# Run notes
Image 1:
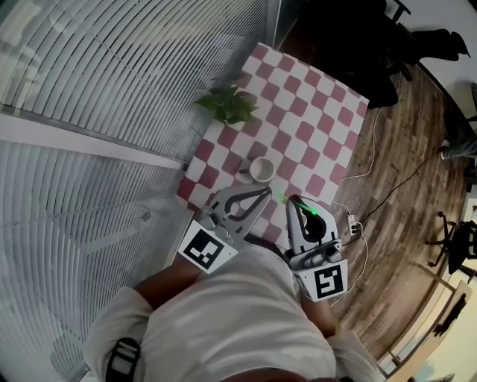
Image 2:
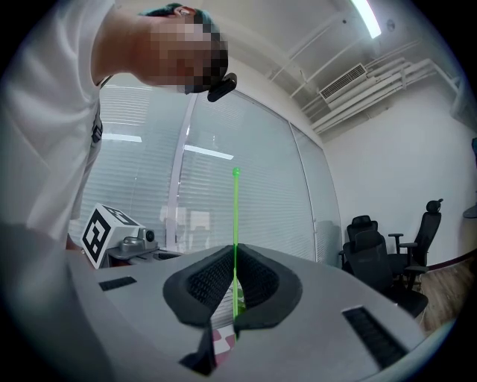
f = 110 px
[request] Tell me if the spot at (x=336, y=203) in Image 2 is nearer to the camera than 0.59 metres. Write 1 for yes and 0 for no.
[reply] 0
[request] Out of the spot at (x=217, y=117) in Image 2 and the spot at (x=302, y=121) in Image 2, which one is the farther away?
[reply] The spot at (x=302, y=121) in Image 2
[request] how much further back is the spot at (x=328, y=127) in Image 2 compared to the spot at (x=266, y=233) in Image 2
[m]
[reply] 0.960 metres
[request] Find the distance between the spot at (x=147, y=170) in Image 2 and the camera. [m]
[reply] 0.383 metres
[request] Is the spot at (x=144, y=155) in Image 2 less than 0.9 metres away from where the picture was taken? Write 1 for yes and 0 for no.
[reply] 1
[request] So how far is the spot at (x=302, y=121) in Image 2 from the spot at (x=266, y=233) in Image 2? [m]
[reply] 1.869 metres
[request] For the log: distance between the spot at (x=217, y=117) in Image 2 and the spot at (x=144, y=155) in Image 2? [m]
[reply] 0.480 metres
